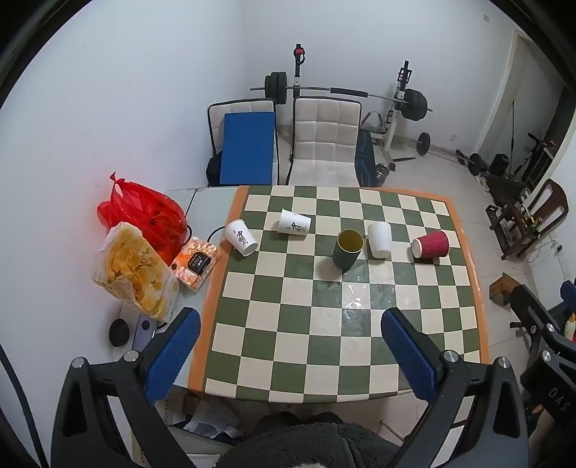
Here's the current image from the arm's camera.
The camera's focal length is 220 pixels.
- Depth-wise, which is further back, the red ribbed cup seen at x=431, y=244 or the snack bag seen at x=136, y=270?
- the red ribbed cup
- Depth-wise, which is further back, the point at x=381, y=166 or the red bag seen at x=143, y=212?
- the point at x=381, y=166
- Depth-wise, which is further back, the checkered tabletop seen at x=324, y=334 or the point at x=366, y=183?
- the point at x=366, y=183
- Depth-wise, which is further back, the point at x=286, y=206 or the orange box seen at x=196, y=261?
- the point at x=286, y=206
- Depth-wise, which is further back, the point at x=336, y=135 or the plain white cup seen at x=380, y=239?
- the point at x=336, y=135
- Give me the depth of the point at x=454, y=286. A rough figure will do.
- 0.57 meters
